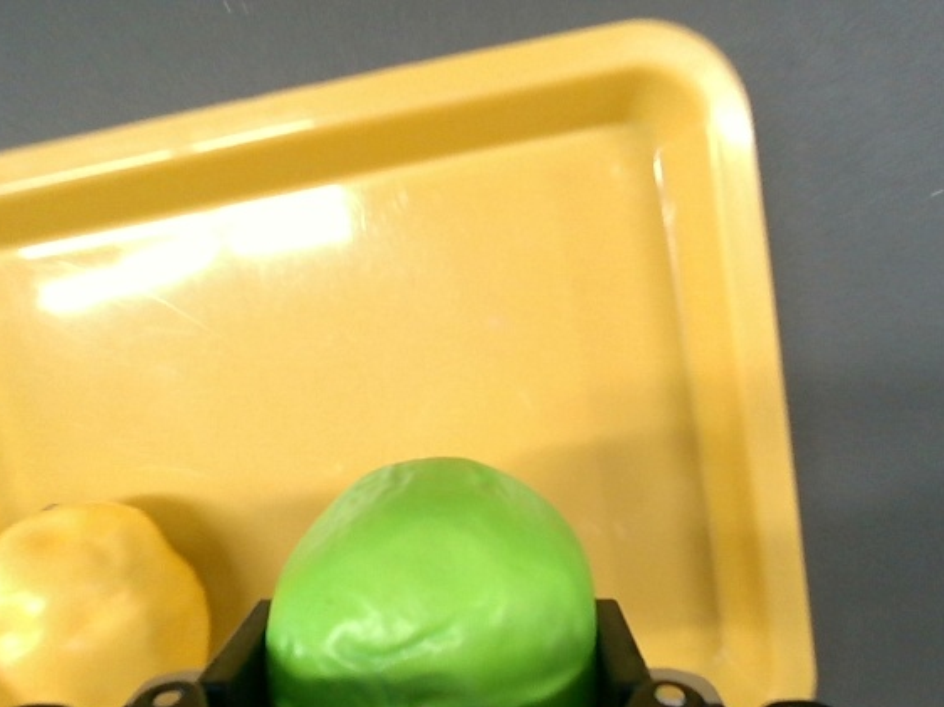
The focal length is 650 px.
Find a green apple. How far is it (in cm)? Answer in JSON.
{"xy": [434, 617], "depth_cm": 11.4}
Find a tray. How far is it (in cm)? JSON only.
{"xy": [492, 256], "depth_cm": 24.4}
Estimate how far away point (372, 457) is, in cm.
25.7
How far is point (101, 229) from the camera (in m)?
0.245
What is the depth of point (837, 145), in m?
0.239
